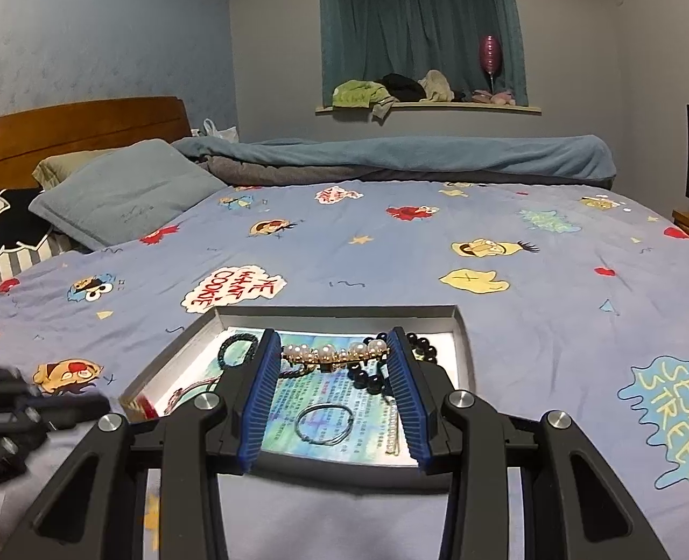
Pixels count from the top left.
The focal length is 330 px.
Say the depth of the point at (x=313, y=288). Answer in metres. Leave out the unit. 0.476
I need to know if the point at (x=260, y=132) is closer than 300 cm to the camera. yes
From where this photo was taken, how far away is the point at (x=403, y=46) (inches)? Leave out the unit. 89.0
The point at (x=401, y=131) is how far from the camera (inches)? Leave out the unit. 83.5
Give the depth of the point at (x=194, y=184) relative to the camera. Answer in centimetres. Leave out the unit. 111.3
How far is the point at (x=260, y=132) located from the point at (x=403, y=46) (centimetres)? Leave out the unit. 143.5
